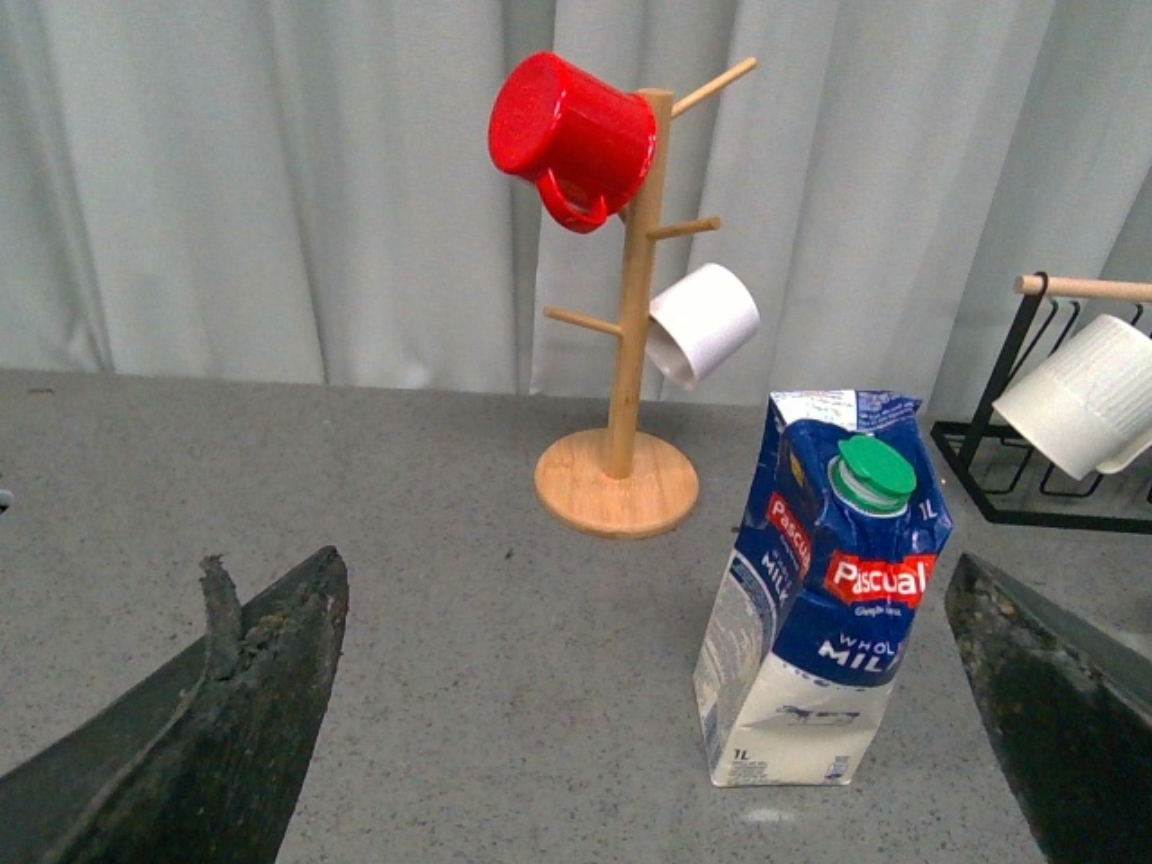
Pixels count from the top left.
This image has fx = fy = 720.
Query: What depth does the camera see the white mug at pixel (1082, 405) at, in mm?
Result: 504 millimeters
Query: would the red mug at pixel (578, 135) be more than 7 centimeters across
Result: yes
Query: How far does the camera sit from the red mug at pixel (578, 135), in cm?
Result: 37.6 centimeters
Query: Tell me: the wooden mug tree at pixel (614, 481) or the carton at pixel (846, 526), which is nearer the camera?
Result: the carton
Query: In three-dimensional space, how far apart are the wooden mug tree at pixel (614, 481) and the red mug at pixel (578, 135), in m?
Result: 0.275 meters
